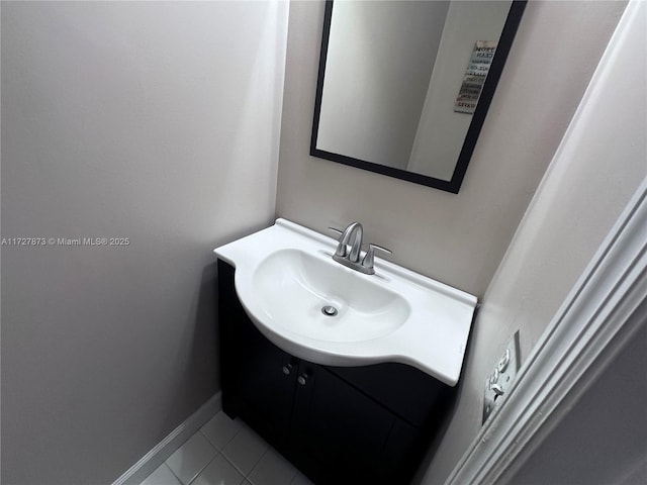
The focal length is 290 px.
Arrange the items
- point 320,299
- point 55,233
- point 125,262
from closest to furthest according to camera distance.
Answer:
point 55,233, point 125,262, point 320,299

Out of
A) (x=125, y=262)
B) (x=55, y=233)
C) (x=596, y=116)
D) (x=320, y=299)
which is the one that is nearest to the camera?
(x=596, y=116)

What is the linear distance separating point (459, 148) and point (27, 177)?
3.21 feet

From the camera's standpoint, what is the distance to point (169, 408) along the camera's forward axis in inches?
44.2

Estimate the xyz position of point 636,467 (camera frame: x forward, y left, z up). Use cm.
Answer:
(24, -26, -19)

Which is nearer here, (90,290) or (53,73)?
(53,73)

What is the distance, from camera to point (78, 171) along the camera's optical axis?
0.62m

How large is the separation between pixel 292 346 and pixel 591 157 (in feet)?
2.13

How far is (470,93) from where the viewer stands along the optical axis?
2.47ft

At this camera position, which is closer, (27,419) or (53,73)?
(53,73)

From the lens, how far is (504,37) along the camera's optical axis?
0.68 m

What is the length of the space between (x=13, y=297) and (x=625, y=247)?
959mm

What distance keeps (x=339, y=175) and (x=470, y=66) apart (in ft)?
1.57

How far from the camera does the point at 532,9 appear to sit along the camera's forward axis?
2.13ft

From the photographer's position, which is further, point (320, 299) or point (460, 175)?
point (320, 299)

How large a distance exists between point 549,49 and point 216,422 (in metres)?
1.74

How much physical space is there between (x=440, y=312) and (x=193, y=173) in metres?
0.83

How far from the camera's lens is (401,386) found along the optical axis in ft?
2.41

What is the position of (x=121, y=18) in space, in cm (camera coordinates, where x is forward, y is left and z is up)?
(59, 41, 45)

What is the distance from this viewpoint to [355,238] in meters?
0.97

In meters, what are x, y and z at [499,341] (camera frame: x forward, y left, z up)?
(0.54, -0.33, -0.18)

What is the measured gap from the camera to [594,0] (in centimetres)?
59

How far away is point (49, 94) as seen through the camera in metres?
0.54
